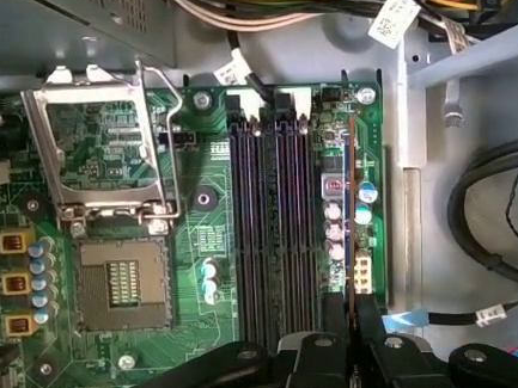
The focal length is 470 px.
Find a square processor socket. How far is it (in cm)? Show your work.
Position in the image: (122, 294)
Edges: (79, 286), (168, 283)
Apparent size = √((168 - 79)² + (286 - 283)²) = 89 px
Physical size ≈ 3.9 cm
Distance = focal length × physical size / apparent size = 470 × 3.9 / 89 = 20.6 cm
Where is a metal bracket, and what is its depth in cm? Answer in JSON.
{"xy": [144, 203], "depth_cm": 20.3}
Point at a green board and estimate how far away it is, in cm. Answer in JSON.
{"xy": [65, 365], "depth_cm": 21.2}
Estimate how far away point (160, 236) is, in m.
0.209
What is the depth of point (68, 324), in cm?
21.0
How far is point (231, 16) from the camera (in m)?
0.202
